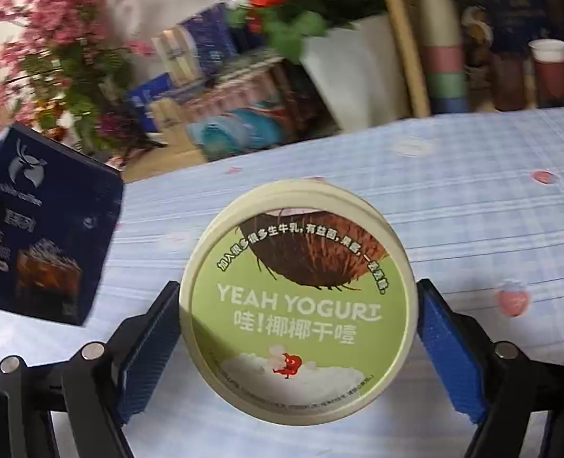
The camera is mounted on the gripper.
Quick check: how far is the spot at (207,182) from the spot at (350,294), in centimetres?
Roughly 46.4 centimetres in a straight line.
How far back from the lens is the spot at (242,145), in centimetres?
Approximately 58.0 centimetres.
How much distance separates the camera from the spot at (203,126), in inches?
Its depth is about 23.2 inches.
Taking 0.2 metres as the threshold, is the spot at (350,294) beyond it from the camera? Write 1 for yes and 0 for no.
0
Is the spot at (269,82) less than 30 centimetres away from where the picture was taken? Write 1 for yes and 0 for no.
0
